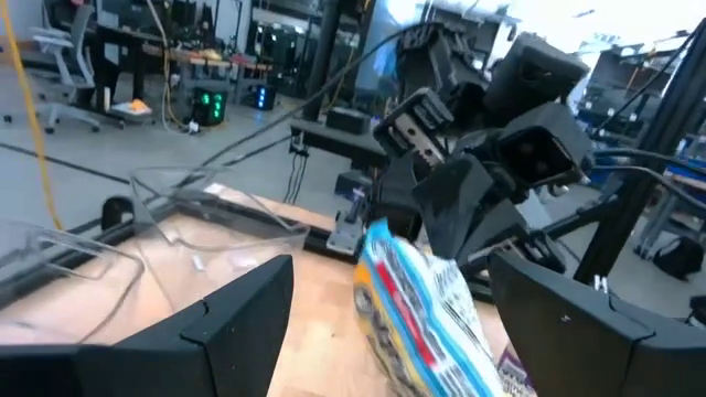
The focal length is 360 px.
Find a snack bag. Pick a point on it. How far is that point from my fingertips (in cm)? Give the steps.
Where the fingertips would meet: at (388, 264), depth ~ 11.0 cm
Snack bag: at (417, 318), depth ~ 19.0 cm
Ahead = object depth - fingertip depth = 19.0 - 11.0 = 8.0 cm
Right of the fingertips ~ 2.3 cm
Down from the fingertips ~ 4.3 cm
Total distance = sqrt(ahead**2 + right**2 + down**2) = sqrt(8.0**2 + 2.3**2 + 4.3**2) = 9.4 cm
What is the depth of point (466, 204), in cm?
24.9
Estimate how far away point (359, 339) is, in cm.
45.7
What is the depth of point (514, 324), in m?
0.092
